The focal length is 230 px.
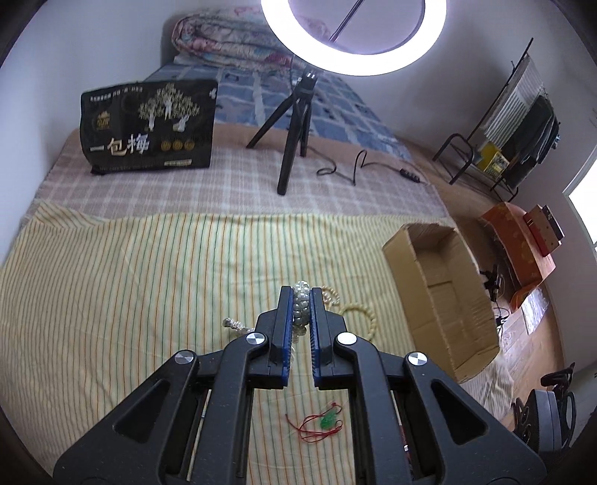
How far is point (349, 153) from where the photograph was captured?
0.53 m

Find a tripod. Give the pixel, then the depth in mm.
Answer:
(295,127), 333 mm

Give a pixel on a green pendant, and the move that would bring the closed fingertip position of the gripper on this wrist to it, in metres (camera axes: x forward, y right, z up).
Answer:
(324,424), offset (0.059, 0.028, -0.173)

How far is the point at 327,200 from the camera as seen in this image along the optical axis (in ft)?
1.31

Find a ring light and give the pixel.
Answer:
(353, 37)

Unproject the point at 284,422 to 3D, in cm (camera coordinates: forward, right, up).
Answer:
(18.2, -1.6, -19.6)

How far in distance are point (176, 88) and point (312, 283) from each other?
0.34 m

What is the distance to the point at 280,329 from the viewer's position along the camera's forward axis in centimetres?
8.4

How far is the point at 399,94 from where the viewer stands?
143.1 cm

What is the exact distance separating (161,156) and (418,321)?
18.06 inches

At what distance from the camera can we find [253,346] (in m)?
0.07

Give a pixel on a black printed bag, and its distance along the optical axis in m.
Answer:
[149,129], 0.268 m

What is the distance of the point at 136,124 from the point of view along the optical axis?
253 millimetres

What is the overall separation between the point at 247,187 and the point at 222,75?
669 millimetres

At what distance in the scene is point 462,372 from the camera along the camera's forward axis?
235mm

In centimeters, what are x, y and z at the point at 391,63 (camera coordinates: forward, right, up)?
(25.0, 13.8, 25.5)

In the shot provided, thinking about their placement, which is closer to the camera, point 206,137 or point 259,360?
point 259,360

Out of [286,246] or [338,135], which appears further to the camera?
[338,135]

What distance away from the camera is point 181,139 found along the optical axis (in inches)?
11.77

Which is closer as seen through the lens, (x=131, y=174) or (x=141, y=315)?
(x=141, y=315)

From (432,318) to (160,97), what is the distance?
485 millimetres
